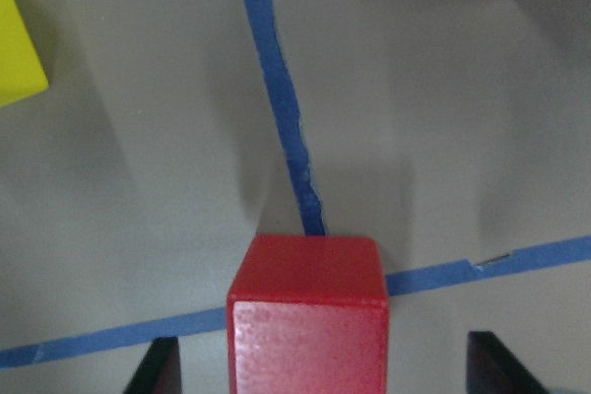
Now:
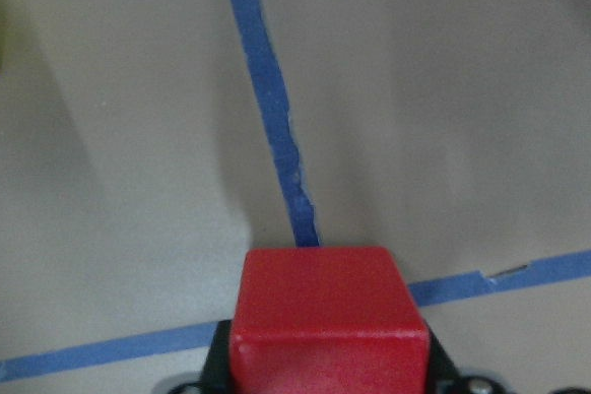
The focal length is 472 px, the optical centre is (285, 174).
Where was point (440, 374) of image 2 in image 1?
on the gripper
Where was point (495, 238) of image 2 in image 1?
[480, 229]
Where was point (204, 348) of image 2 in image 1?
[222, 331]
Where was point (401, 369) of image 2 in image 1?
moved
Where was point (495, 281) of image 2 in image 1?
[481, 269]
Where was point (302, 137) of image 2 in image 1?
[310, 141]
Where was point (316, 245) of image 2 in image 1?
[321, 235]
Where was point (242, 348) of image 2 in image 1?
moved
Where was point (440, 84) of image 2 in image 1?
[429, 95]
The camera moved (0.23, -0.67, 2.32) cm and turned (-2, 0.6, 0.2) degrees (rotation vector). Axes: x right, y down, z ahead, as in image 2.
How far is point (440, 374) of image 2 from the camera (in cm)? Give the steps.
Match in image 1: it moves with the camera, so can't triangulate
Estimated depth ≈ 11.9 cm
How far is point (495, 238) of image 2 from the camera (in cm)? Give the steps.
Match in image 1: (480, 229)
Lens distortion: small
Without the rotation = (480, 229) rotated by (2, -0.6, -0.2) degrees = (474, 211)
Parallax in y = 211 − 238 = -27 px
Pixels from centre = 211 − 174 = 37 px
Depth = (focal length × move down − pixels from centre × move ahead) ÷ parallax = (472 × (-0.67) − 37 × 2.32) ÷ (-27) = (-316.24 − 85.84) ÷ (-27) = -402.08 ÷ (-27) = 14.9 cm
